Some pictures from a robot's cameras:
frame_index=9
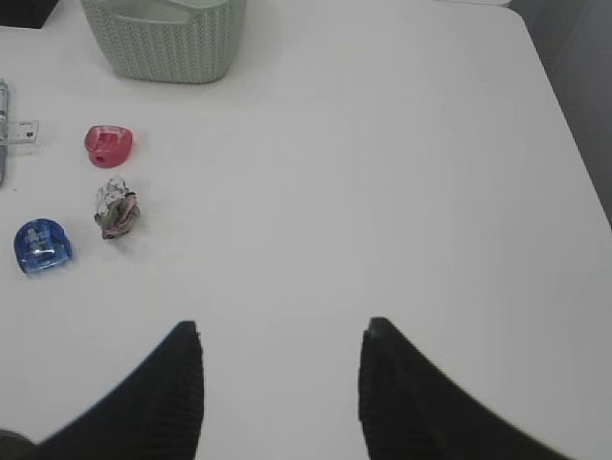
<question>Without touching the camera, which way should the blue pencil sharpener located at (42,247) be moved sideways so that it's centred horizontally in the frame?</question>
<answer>right</answer>
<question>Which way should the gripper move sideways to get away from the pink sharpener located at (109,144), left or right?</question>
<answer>right</answer>
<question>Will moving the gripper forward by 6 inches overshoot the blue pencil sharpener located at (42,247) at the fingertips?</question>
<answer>No.</answer>
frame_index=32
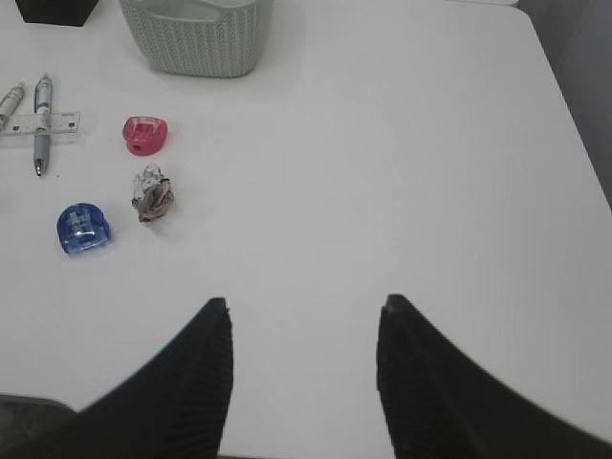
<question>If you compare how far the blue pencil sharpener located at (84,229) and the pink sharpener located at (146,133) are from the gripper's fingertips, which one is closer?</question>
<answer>blue pencil sharpener</answer>
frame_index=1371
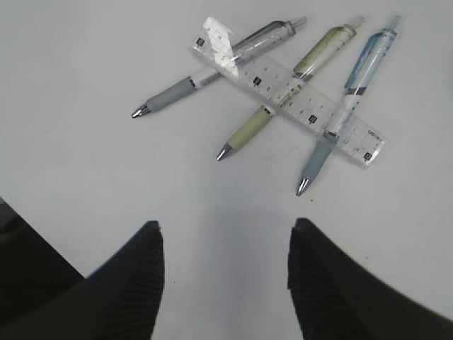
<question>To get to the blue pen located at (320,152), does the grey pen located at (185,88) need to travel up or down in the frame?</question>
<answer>down</answer>
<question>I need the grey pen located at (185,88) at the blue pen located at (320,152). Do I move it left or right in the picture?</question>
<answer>right</answer>
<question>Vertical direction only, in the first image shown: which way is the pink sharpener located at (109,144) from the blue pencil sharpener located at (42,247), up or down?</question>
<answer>up</answer>
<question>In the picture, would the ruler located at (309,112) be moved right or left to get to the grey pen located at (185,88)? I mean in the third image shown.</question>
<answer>left</answer>
